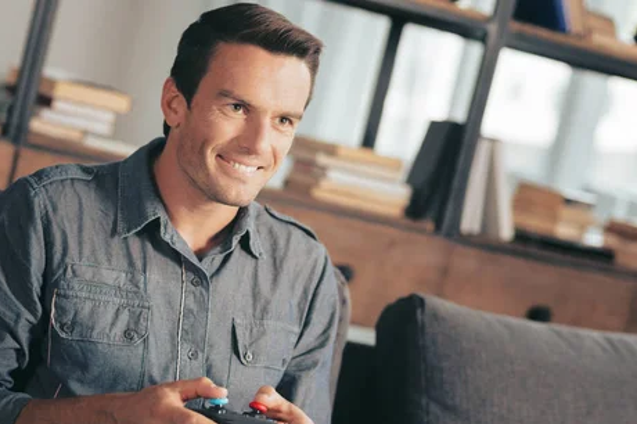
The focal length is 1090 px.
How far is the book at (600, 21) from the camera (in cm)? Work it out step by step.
Edge pixels: (586, 20), (616, 26)
Real size ≈ 7.7 cm
Size in pixels = √((616 - 586)² + (26 - 20)²) = 31 px
Distance = focal length × real size / size in pixels = 1090 × 7.7 / 31 = 270.7 cm
